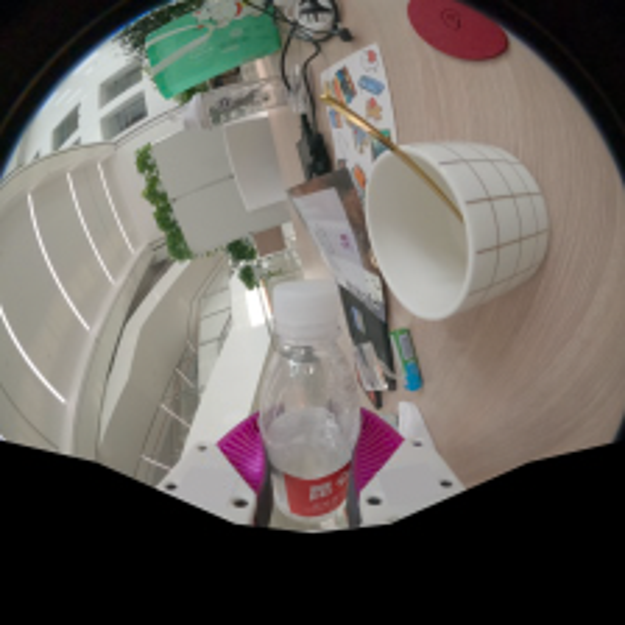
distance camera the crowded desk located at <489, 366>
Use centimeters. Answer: I'd estimate 15.6 cm.
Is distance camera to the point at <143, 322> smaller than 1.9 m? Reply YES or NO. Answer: NO.
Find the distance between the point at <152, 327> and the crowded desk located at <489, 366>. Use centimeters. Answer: Around 522.1 cm, point to point.
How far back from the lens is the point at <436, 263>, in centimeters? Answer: Estimated at 12.1 cm.
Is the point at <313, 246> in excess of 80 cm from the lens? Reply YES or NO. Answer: NO.
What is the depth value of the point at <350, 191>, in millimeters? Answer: About 253 mm.
